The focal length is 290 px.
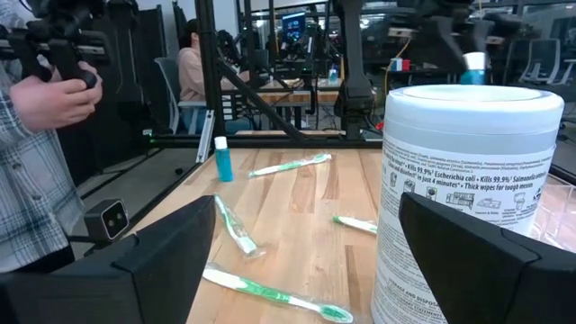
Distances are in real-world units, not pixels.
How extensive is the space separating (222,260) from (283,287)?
91mm

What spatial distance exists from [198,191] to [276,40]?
10.553ft

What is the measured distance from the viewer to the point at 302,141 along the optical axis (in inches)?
31.17

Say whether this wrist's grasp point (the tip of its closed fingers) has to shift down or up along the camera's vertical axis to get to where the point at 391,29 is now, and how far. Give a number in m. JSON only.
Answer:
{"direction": "up", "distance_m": 0.195}

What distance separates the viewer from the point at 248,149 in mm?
800

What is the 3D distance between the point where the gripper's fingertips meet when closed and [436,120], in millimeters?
85

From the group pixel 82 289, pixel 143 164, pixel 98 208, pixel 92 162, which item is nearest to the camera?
pixel 82 289

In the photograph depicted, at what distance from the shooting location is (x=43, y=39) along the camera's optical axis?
36.7cm

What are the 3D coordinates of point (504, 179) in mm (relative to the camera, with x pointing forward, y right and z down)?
(144, 108, 9)

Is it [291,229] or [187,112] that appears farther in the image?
[187,112]

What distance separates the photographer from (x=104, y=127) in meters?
3.01

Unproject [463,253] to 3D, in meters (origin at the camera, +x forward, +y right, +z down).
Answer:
(0.079, 0.048, 0.025)

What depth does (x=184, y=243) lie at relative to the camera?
0.08 meters

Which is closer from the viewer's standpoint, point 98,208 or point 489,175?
point 489,175

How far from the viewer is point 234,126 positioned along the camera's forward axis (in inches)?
75.63

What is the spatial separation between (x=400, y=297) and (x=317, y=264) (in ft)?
0.55

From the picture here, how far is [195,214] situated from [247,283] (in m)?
0.26

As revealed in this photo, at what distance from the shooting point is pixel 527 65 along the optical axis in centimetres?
395.6

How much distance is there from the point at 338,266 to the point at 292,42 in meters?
3.36

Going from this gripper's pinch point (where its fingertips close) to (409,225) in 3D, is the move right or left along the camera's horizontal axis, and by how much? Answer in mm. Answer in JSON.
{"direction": "right", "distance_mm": 35}

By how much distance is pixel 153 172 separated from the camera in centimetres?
298.8

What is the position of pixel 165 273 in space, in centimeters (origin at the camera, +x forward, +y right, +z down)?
(7.2, -3.0, 2.8)

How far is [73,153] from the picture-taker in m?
2.64

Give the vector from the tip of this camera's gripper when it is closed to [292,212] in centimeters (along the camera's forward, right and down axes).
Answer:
(36.6, -0.1, 6.3)

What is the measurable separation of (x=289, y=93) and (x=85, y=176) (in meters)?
2.27

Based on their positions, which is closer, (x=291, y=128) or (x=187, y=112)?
(x=291, y=128)

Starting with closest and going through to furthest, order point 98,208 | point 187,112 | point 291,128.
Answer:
point 98,208, point 291,128, point 187,112
